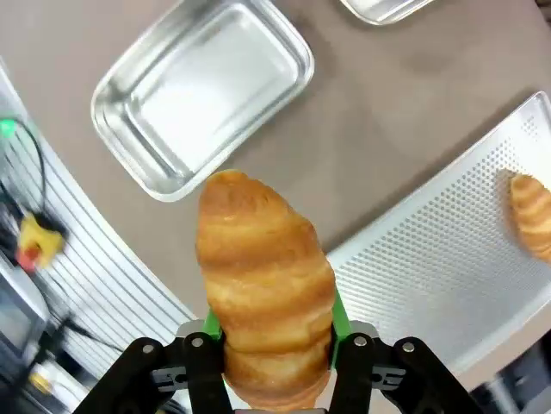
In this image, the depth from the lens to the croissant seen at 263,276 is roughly 9.9 cm.
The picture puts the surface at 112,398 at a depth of 7.1 cm.
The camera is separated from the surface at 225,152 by 24.5 cm.
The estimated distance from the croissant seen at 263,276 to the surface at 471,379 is 52.0 cm.
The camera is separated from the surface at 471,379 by 40.1 cm.
